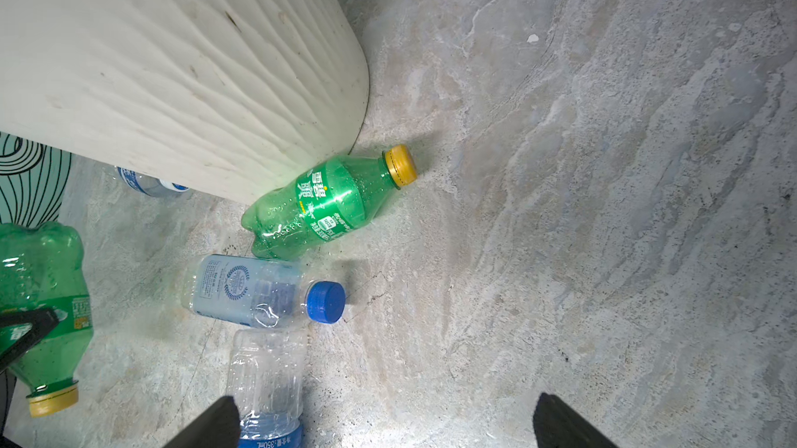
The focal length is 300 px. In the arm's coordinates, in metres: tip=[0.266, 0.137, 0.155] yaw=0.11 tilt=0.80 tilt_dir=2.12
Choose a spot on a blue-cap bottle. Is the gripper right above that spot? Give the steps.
Blue-cap bottle: at (252, 290)
Spot straight below the gripper: (461, 358)
Offset right in the image ≈ -0.161 m
Offset up in the image ≈ 0.049 m
Image right, in the arm's axes = (cos(yaw), sin(yaw)) = (cos(0.11), sin(0.11)) = (0.994, 0.110)
Image up, in the arm's axes = (-sin(yaw), cos(yaw)) = (-0.110, 0.994)
Move = offset right * image right + offset up * image up = -0.161 * (0.994, 0.110) + 0.049 * (-0.110, 0.994) = (-0.165, 0.031) m
Goal = tip + move = (0.266, 0.137) + (-0.165, 0.031) = (0.101, 0.168) m
Length of the move = sqrt((-0.165)^2 + 0.031^2) = 0.168 m
Lined up (within 0.02 m)? 0.168 >= 0.02, so no
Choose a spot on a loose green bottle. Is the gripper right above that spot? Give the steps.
Loose green bottle: at (325, 200)
Spot straight below the gripper: (461, 358)
Offset right in the image ≈ -0.087 m
Offset up in the image ≈ 0.111 m
Image right, in the arm's axes = (cos(yaw), sin(yaw)) = (cos(0.11), sin(0.11)) = (0.994, 0.110)
Image up, in the arm's axes = (-sin(yaw), cos(yaw)) = (-0.110, 0.994)
Move = offset right * image right + offset up * image up = -0.087 * (0.994, 0.110) + 0.111 * (-0.110, 0.994) = (-0.099, 0.101) m
Goal = tip + move = (0.266, 0.137) + (-0.099, 0.101) = (0.167, 0.238) m
Length of the move = sqrt((-0.099)^2 + 0.101^2) = 0.141 m
Lined up (within 0.02 m)? 0.141 >= 0.02, so no
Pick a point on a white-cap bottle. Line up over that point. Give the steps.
White-cap bottle: at (265, 395)
Spot straight below the gripper: (461, 358)
Offset right in the image ≈ -0.142 m
Offset up in the image ≈ -0.026 m
Image right, in the arm's axes = (cos(yaw), sin(yaw)) = (cos(0.11), sin(0.11)) = (0.994, 0.110)
Image up, in the arm's axes = (-sin(yaw), cos(yaw)) = (-0.110, 0.994)
Move = offset right * image right + offset up * image up = -0.142 * (0.994, 0.110) + (-0.026) * (-0.110, 0.994) = (-0.138, -0.041) m
Goal = tip + move = (0.266, 0.137) + (-0.138, -0.041) = (0.128, 0.096) m
Length of the move = sqrt((-0.138)^2 + (-0.041)^2) = 0.144 m
Lined up before moving (within 0.02 m)? 0.144 >= 0.02, so no
